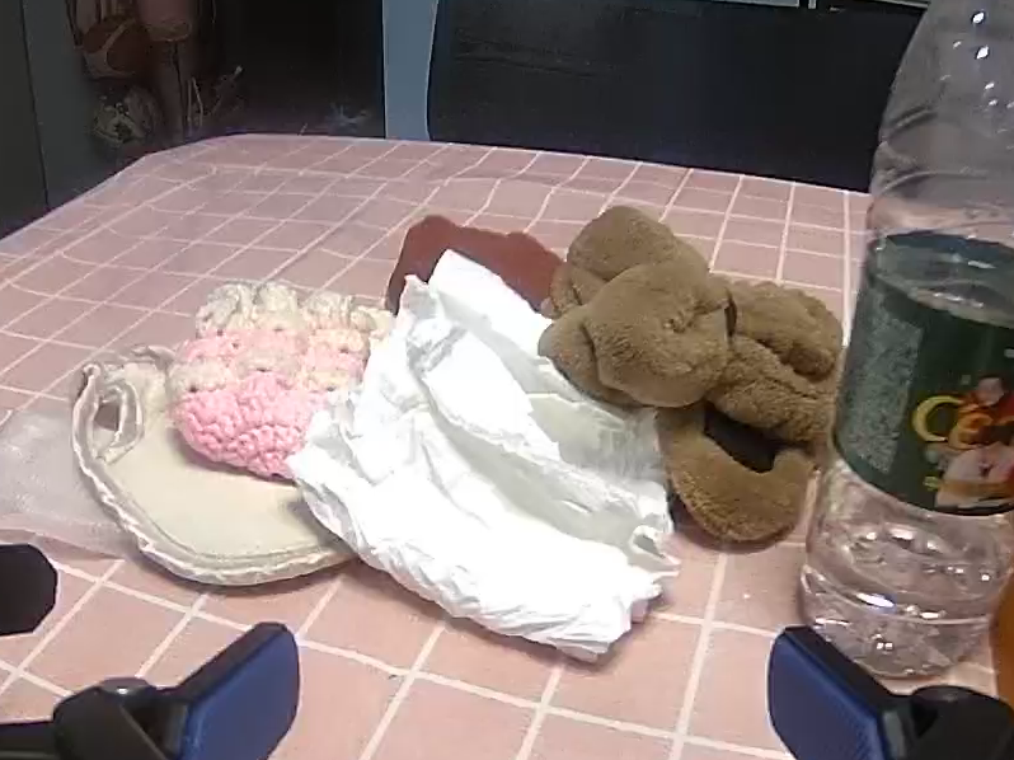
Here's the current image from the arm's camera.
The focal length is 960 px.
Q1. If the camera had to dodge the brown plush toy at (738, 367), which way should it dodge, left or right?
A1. left

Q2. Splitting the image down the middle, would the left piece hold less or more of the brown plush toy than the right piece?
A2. less

